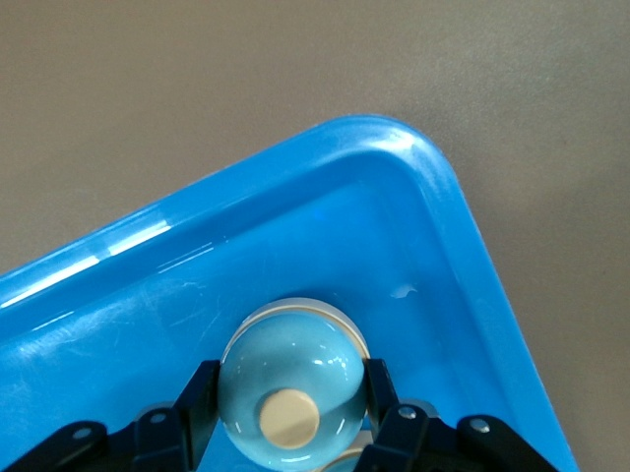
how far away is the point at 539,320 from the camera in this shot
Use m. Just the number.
0.173
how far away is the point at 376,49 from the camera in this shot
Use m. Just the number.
0.166
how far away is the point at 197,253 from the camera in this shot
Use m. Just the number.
0.173
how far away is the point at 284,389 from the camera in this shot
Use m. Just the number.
0.125
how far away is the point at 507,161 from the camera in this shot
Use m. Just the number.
0.168
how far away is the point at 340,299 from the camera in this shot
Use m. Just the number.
0.172
